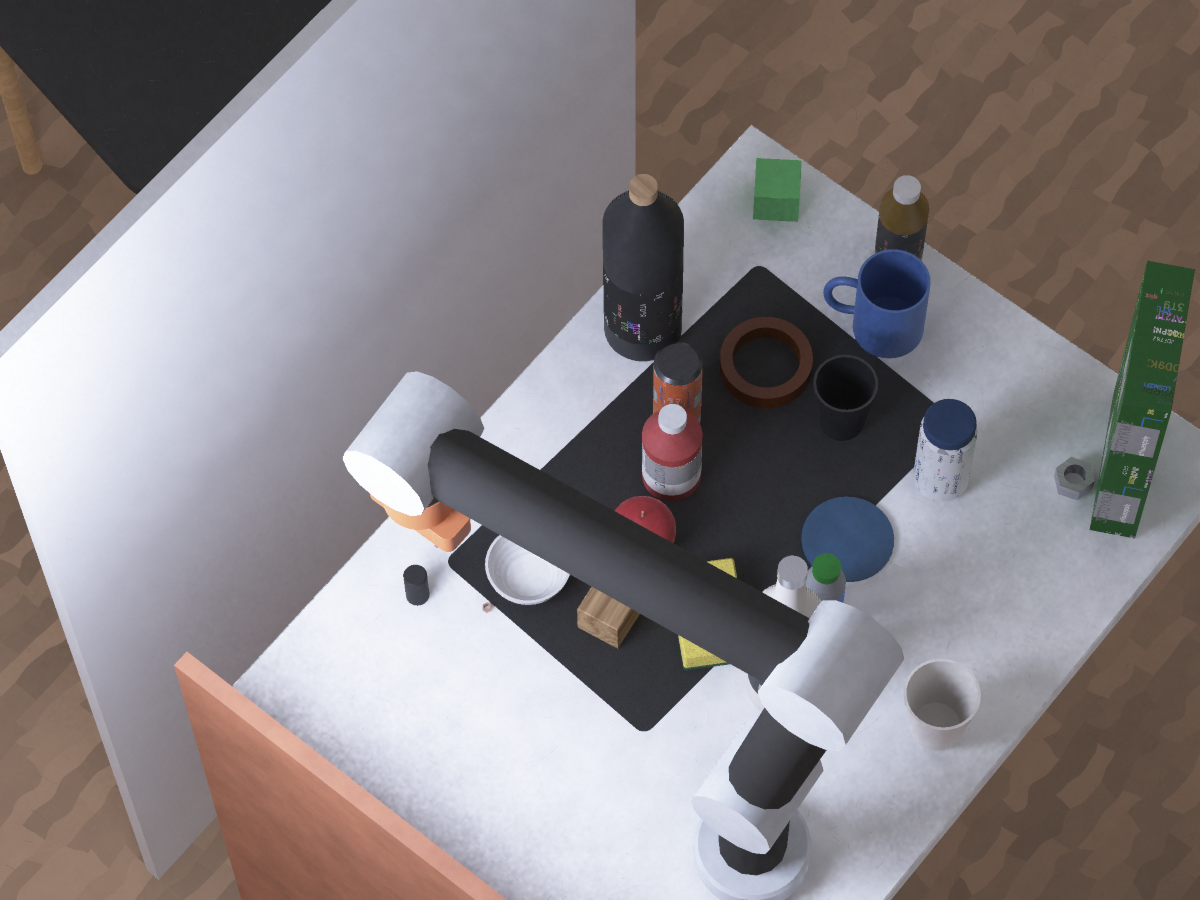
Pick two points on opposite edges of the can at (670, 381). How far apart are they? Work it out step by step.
Actual size ≈ 5.2 cm
Edge pixels: (653, 381), (701, 382)
Size in the image = sqrt((701 - 653)^2 + (382 - 381)^2) = 48 px
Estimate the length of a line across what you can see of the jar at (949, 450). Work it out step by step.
Actual size ≈ 6.1 cm
Edge pixels: (917, 445), (973, 454)
Size in the image = sqrt((973 - 917)^2 + (454 - 445)^2) = 57 px
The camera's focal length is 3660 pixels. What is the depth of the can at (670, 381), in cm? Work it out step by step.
Depth = focal length * actual size / size in the image = 3660 * 5.2 / 48 = 396.5 cm
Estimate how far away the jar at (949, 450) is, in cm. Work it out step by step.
Depth = focal length * actual size / size in the image = 3660 * 6.1 / 57 = 391.7 cm
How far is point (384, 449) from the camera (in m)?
3.420
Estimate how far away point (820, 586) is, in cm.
386.9
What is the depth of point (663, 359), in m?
3.956
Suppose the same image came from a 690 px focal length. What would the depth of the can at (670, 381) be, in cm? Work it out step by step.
Depth = focal length * actual size / size in the image = 690 * 5.2 / 48 = 74.8 cm
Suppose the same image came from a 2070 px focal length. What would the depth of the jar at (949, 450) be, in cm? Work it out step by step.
Depth = focal length * actual size / size in the image = 2070 * 6.1 / 57 = 221.5 cm
